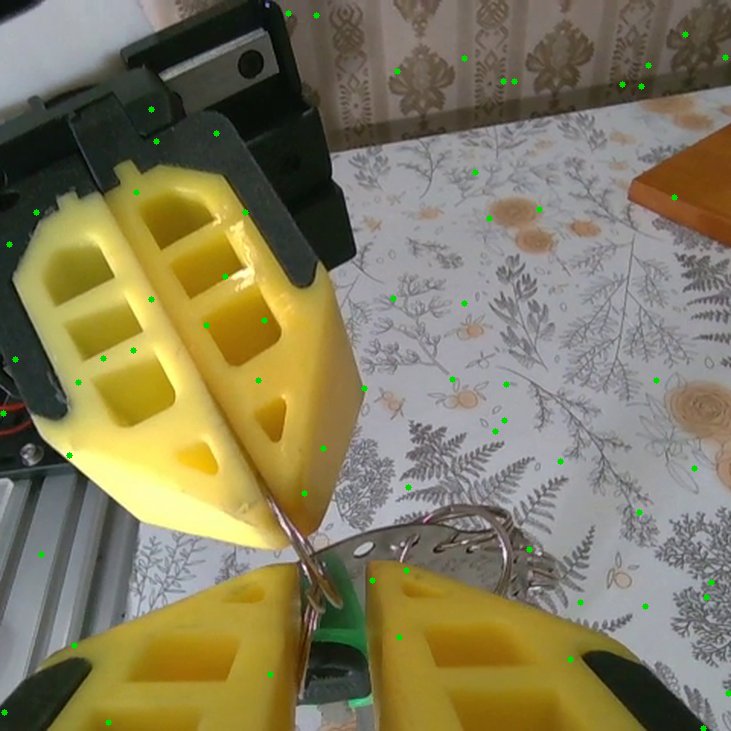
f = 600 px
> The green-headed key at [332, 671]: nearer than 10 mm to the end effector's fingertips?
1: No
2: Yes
1
